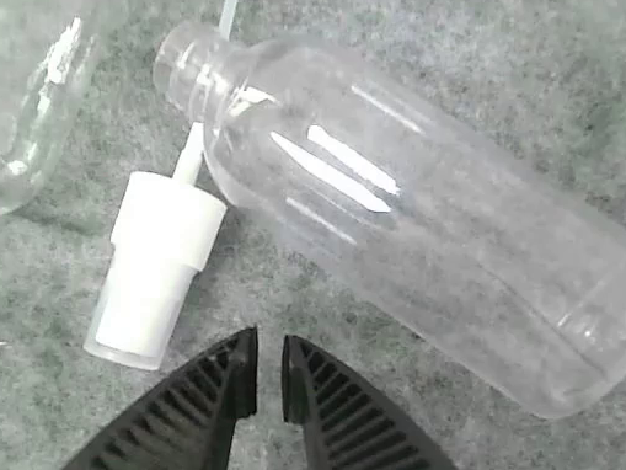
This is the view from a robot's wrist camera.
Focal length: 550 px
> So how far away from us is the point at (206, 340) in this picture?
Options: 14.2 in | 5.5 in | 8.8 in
5.5 in
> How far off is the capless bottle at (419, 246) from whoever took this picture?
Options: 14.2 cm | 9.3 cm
14.2 cm
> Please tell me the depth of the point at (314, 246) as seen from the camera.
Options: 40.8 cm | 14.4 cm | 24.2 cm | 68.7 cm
14.4 cm
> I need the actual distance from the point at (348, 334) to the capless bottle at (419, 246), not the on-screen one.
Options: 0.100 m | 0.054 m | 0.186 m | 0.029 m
0.029 m
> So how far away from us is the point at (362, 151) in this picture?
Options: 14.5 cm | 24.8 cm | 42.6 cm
14.5 cm
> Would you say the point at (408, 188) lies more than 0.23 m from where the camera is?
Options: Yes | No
No
